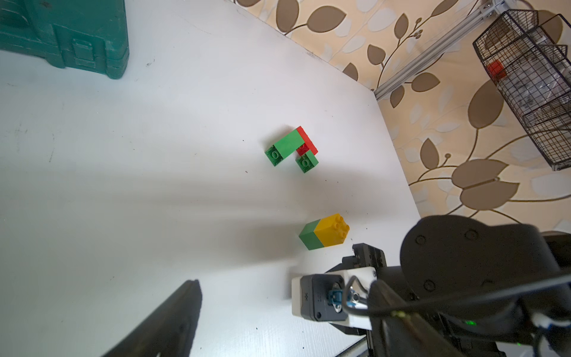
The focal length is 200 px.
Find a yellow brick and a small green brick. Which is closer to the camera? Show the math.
Yellow brick: at (332, 229), depth ≈ 29.6 cm
Small green brick: at (306, 161), depth ≈ 39.3 cm
Comparison: 29.6 < 39.3
Closer to the camera: yellow brick
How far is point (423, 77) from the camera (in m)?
0.766
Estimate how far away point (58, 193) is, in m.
0.192
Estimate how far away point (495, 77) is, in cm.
52.7
